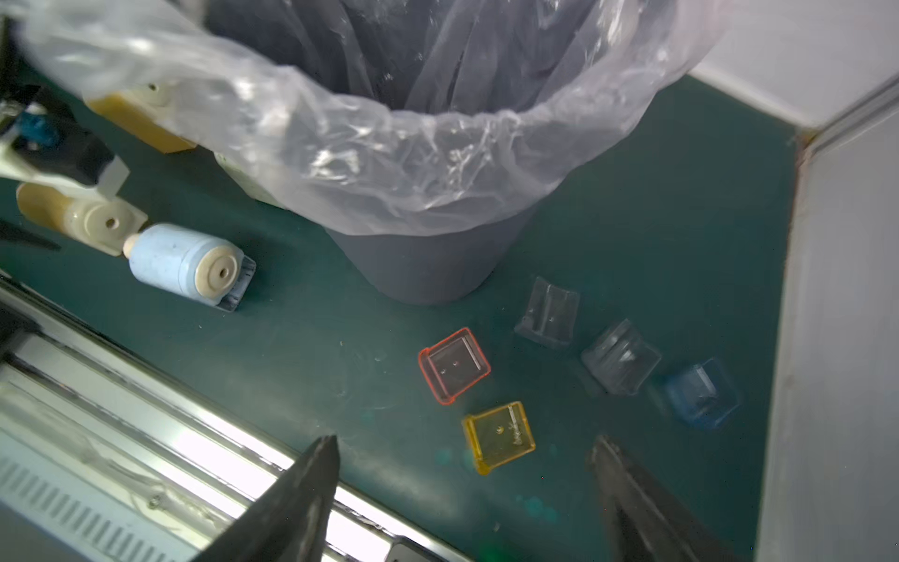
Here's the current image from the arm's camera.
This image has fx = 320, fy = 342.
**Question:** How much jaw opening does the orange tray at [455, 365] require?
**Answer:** 7.0 centimetres

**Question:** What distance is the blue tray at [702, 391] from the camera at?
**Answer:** 37.3 centimetres

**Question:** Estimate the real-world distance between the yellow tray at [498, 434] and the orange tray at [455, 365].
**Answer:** 8.0 centimetres

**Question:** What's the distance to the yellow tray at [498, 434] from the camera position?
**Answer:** 33.4 centimetres

